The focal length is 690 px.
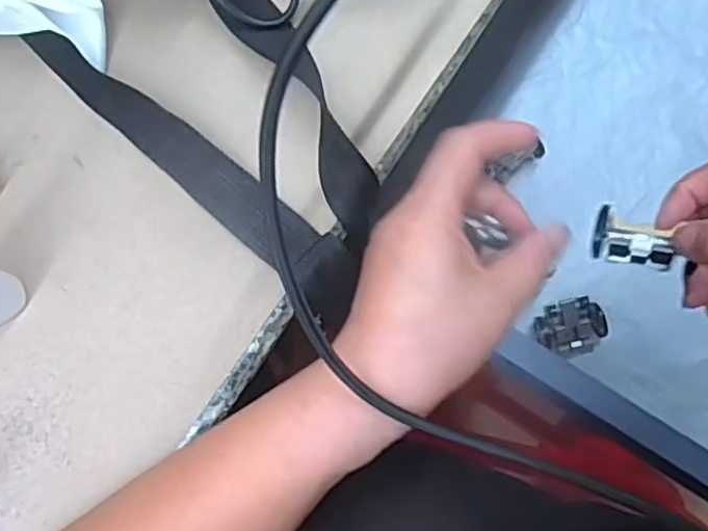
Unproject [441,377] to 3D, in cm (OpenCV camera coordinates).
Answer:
(3.2, 4.2, 25.9)

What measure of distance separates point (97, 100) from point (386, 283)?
158mm

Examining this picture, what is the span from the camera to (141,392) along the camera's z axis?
28.9 cm

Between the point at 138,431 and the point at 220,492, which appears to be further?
the point at 138,431

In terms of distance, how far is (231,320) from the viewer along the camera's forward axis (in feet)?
0.956

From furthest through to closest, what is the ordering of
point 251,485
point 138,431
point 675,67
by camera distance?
point 675,67 > point 138,431 > point 251,485

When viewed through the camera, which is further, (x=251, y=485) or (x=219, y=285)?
(x=219, y=285)

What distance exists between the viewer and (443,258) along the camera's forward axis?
26.4 centimetres

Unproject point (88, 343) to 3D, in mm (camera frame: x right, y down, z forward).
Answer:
(-117, 35, 292)

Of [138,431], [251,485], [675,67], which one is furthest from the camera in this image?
[675,67]

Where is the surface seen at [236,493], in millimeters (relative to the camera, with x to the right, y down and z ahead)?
(-44, 84, 246)

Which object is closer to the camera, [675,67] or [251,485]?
[251,485]

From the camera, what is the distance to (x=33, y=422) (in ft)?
0.946

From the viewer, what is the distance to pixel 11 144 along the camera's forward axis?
0.306 meters

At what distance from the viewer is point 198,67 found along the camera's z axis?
309 millimetres

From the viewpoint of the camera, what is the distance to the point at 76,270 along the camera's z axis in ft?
0.974

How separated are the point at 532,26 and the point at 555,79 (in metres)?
0.047

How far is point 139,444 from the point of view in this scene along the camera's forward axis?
286 millimetres

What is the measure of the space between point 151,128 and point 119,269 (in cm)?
6.4

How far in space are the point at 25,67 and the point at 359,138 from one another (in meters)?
0.158

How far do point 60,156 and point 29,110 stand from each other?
0.091 feet

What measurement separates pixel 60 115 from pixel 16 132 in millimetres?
23

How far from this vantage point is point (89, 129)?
1.001 feet
